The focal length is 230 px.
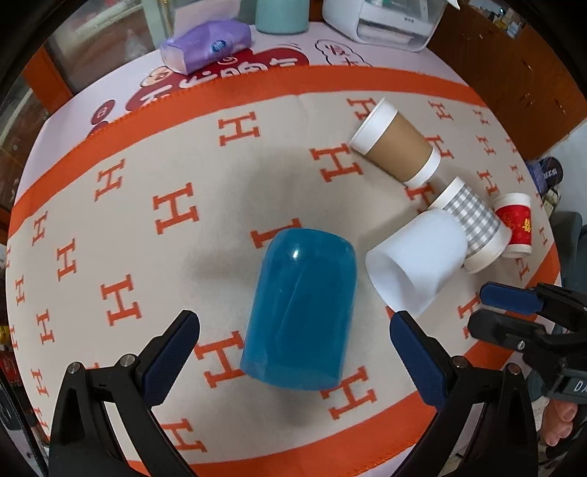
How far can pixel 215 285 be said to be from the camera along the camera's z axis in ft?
0.598

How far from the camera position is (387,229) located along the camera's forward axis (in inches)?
8.22

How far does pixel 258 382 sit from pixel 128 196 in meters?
0.227

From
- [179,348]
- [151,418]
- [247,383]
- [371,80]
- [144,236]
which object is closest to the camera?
[151,418]

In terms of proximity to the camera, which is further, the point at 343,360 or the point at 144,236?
the point at 144,236

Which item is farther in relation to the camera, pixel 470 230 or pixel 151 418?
pixel 470 230

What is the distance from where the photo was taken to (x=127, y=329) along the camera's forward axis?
163mm

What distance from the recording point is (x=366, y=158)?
0.745ft

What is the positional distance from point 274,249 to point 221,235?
2.76 inches

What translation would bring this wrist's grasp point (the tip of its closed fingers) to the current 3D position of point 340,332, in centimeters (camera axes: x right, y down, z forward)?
(3.2, 2.0, 0.8)

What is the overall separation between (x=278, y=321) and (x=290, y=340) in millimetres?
13

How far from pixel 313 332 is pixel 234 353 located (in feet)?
0.266

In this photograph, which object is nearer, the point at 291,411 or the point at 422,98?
the point at 291,411

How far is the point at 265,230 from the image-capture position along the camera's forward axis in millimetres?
197

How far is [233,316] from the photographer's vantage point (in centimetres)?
17.7

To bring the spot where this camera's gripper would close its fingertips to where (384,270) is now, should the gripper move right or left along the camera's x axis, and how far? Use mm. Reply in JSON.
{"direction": "right", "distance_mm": 75}

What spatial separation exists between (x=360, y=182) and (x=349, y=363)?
175 millimetres

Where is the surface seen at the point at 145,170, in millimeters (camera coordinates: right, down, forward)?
(-165, -89, 203)

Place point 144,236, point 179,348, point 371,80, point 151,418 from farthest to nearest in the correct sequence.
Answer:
point 371,80, point 144,236, point 179,348, point 151,418

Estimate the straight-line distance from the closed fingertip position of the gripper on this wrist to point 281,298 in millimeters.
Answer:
9

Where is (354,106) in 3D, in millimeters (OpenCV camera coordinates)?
(82, -191, 250)

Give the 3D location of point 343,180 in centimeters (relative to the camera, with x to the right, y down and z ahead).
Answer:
(5.1, -6.9, 21.7)

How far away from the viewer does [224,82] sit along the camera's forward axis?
0.806 feet

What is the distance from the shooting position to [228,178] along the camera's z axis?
0.679 feet

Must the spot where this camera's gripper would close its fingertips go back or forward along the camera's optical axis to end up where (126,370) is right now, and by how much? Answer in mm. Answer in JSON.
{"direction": "back", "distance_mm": 74}

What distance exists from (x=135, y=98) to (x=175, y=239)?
0.278 m

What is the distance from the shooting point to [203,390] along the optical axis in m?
0.158
